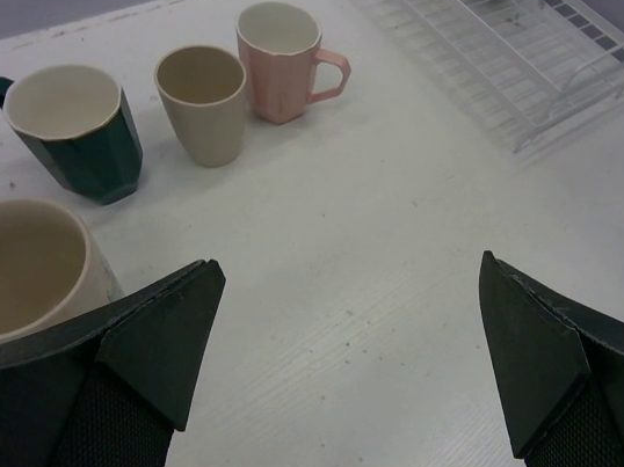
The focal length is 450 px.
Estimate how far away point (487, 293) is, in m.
0.142
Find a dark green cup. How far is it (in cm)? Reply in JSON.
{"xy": [69, 110], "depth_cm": 37.3}
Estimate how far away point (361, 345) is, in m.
0.407
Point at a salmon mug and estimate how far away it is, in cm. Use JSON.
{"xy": [281, 35], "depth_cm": 47.2}
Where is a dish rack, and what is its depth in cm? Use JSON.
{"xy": [541, 51], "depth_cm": 67.9}
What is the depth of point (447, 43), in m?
0.568
